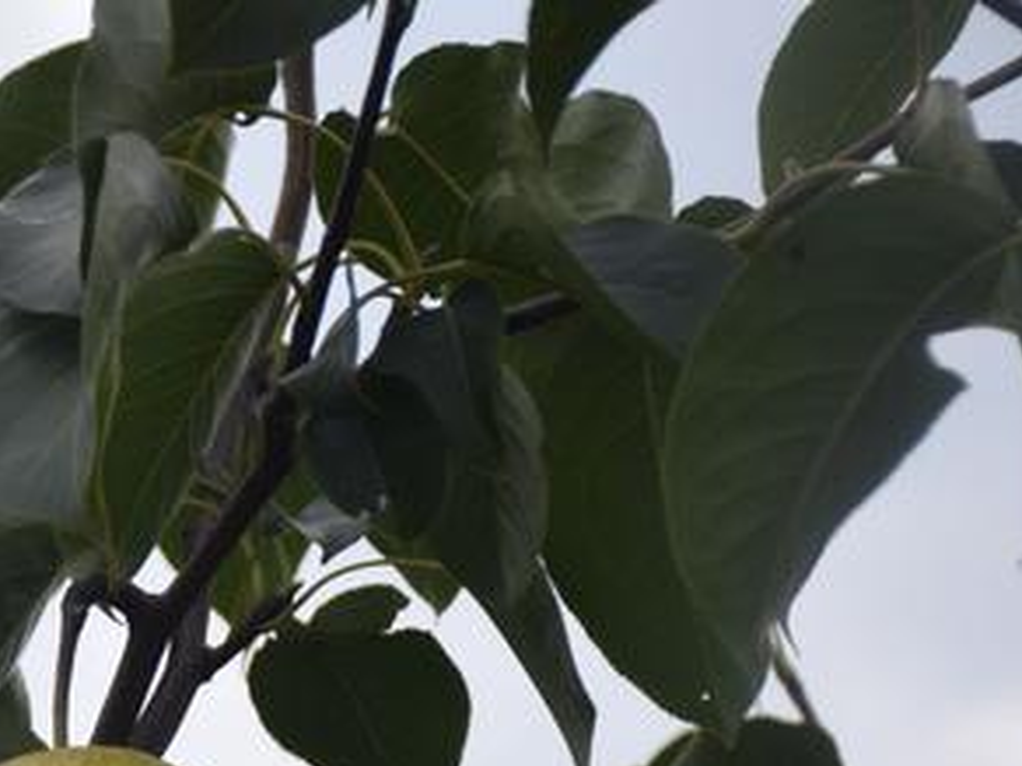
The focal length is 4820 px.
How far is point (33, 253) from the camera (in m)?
0.735
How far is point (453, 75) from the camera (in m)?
0.789
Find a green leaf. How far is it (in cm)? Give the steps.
Location: (813, 400)
Edges: (715, 722), (918, 176)
Span in pixels = √((918 - 715)² + (722 - 176)²) = 583 px
Physical span ≈ 8.2 cm
Distance from the camera = focal length × physical span / span in pixels = 4820 × 8.2 / 583 = 67.8 cm
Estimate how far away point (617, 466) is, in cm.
76.1
